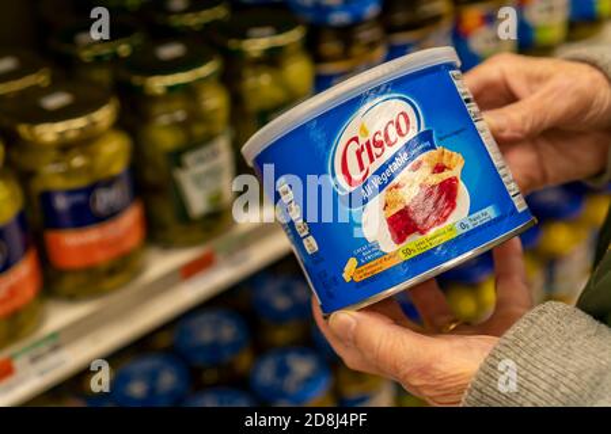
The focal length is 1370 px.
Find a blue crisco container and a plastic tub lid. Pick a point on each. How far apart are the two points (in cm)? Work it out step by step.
Blue crisco container: at (389, 181), depth ≈ 65.9 cm
Plastic tub lid: at (345, 95), depth ≈ 65.4 cm
Gap across the image ≈ 4.6 cm
Depth gap = 65.9 - 65.4 = 0.5 cm
Straight-line distance = √(gap across the image² + depth gap²) = √(4.6² + 0.5²) = 4.6 cm
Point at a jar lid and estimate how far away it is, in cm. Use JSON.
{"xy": [169, 65], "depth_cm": 85.6}
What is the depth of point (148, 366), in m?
0.983
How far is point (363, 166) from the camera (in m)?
0.658
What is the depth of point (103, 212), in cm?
82.8
